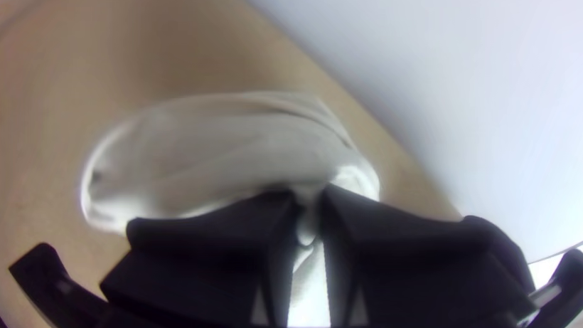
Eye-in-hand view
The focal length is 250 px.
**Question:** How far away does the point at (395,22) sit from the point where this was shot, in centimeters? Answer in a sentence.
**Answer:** The point at (395,22) appears at a camera distance of 33.8 centimeters.

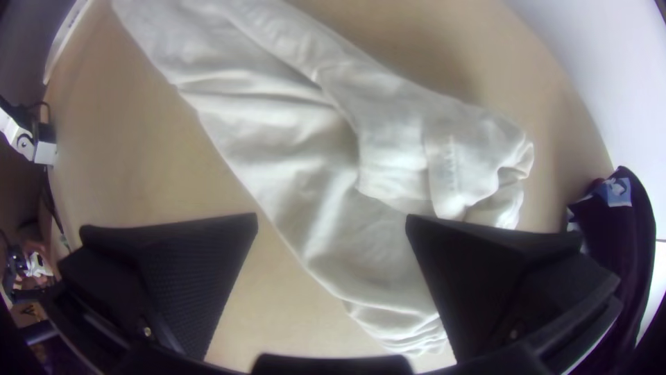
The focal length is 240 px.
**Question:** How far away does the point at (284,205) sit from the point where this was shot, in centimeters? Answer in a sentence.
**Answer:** The point at (284,205) appears at a camera distance of 18.9 centimeters.

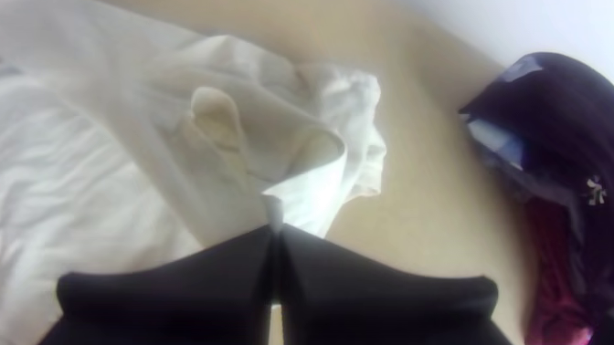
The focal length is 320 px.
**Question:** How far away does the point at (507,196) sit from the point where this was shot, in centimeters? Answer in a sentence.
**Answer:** The point at (507,196) appears at a camera distance of 25.9 centimeters.

